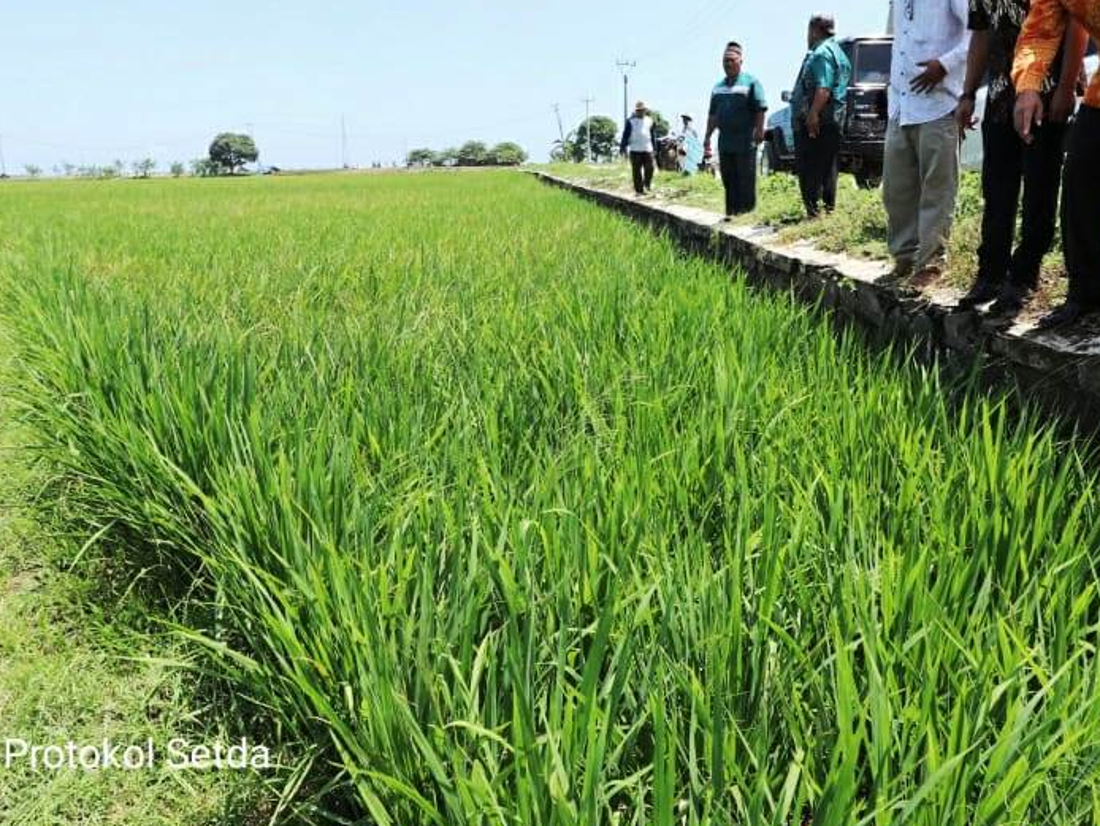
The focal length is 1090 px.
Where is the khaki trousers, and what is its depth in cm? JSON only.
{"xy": [920, 189], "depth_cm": 458.6}
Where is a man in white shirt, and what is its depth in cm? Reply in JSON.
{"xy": [920, 97], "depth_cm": 453.6}
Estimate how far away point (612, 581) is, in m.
2.007
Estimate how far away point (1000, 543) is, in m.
2.195
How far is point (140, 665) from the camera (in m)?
2.438
